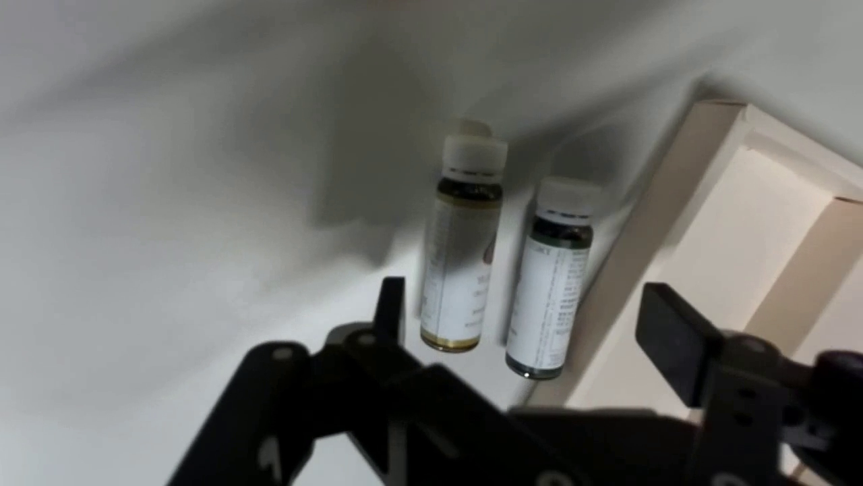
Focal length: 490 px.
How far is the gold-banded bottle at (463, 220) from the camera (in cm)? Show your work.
True span ~ 8.5 cm
Endpoints: (442, 350), (479, 122)
Span in the image = sqrt((479 - 442)**2 + (350 - 122)**2) = 231 px
Depth = focal length * true span / span in the image = 490 * 8.5 / 231 = 18.0 cm
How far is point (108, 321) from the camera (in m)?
0.176
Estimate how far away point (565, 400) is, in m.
0.195
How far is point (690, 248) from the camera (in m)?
0.207
